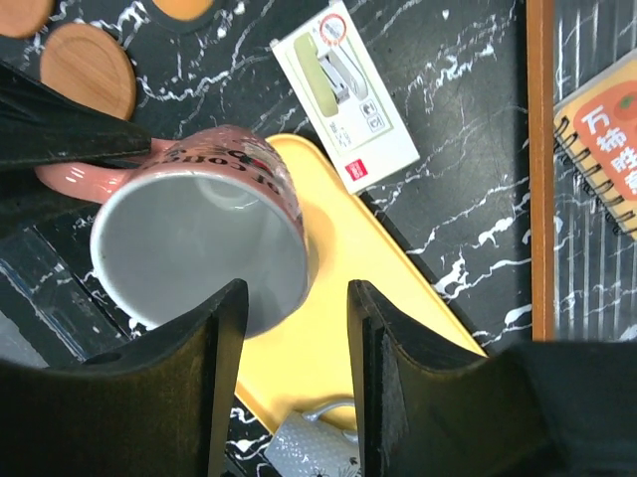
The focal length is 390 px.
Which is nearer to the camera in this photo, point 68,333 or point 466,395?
point 466,395

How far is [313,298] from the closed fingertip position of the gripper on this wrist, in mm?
197

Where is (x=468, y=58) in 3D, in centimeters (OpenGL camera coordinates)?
(10.0, 12.4, -26.2)

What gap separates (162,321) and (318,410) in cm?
26.4

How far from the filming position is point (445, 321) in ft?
1.053

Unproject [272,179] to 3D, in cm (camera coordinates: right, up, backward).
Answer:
(-1.5, 2.0, -12.7)

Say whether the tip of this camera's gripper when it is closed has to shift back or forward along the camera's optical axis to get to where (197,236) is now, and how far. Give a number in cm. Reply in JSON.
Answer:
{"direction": "forward", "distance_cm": 1.9}

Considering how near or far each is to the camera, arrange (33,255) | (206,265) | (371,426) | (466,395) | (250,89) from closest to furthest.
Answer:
1. (466,395)
2. (371,426)
3. (206,265)
4. (250,89)
5. (33,255)

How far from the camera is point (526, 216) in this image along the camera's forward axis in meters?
0.284

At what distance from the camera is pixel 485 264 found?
0.991 ft

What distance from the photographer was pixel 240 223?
0.174 metres

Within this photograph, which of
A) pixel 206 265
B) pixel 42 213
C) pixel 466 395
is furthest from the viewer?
pixel 206 265

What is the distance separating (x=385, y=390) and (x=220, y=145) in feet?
0.300

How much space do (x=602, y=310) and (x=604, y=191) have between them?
97mm

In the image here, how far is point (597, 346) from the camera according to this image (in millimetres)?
35

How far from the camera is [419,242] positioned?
309 mm

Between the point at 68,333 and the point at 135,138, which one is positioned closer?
the point at 135,138

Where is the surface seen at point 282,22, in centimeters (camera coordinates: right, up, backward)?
(-2.7, 16.0, -28.2)

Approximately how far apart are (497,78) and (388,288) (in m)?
0.173

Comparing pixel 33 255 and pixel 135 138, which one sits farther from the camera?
pixel 33 255

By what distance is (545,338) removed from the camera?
28.2 cm

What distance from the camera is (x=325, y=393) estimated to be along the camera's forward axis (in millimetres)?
372

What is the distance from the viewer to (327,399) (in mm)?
374

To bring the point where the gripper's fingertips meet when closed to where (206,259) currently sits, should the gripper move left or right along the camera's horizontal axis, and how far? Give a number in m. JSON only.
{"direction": "left", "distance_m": 0.039}

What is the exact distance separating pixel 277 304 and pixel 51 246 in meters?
0.371

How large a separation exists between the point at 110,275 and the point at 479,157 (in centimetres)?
24.9

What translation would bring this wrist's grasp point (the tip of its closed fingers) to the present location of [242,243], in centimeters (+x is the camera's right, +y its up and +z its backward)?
(-2.5, 1.6, -1.8)
